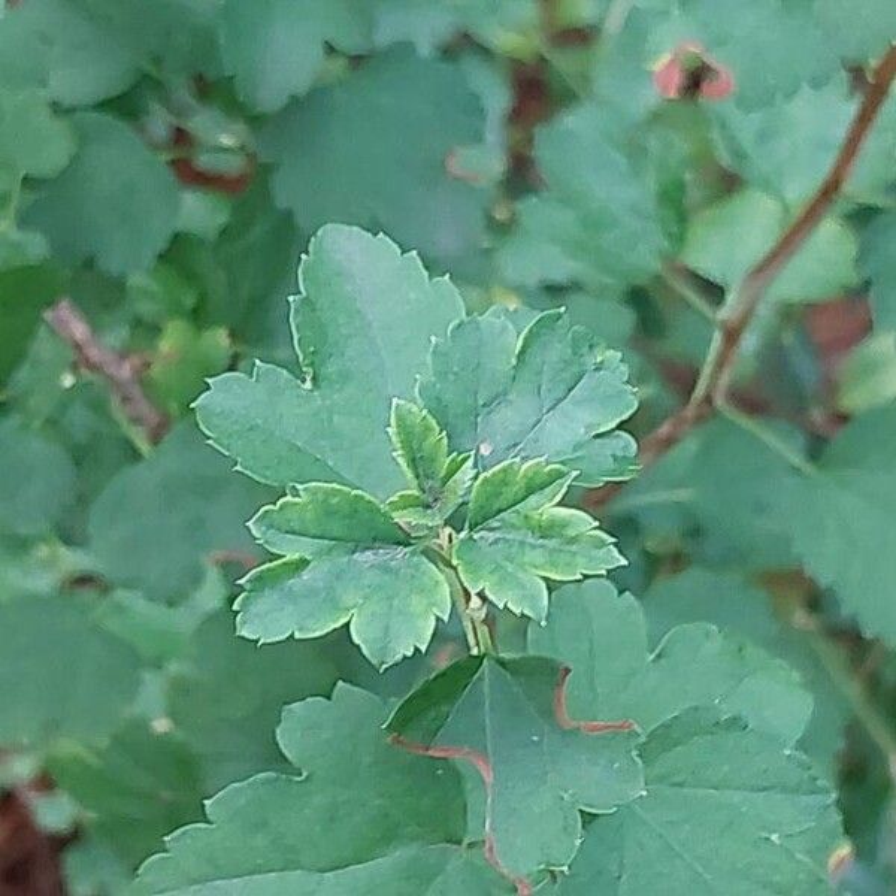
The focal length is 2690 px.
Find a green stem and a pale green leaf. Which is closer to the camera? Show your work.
Green stem: pixel (766, 438), depth ≈ 35.2 cm
Pale green leaf: pixel (342, 577), depth ≈ 23.3 cm
Compare the depths: 23.3 < 35.2
Answer: pale green leaf
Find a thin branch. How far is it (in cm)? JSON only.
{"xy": [108, 368], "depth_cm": 35.5}
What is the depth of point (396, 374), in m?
0.26
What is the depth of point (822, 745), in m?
0.36
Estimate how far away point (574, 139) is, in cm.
34.9
